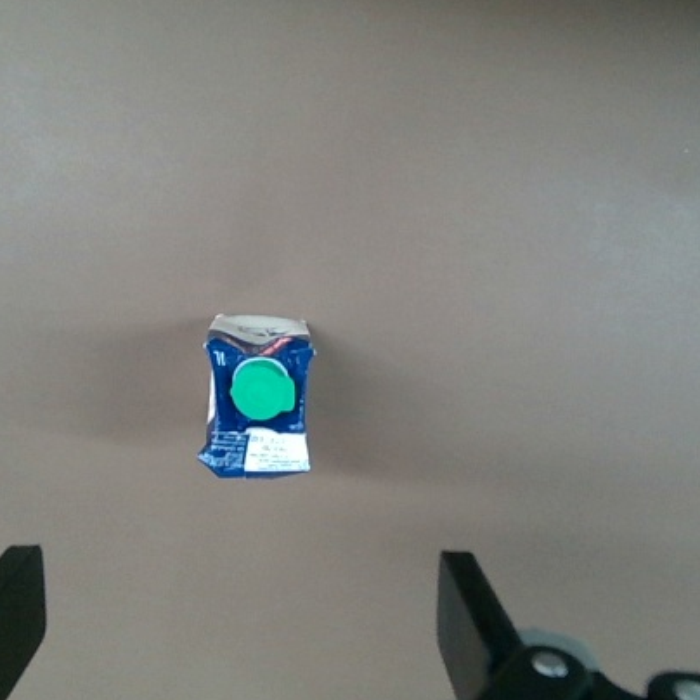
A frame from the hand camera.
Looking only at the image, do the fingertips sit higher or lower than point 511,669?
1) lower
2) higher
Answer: 2)
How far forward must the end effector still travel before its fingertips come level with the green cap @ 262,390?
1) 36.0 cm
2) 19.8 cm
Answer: 2)
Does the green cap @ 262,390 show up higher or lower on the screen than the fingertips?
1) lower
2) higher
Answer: 2)
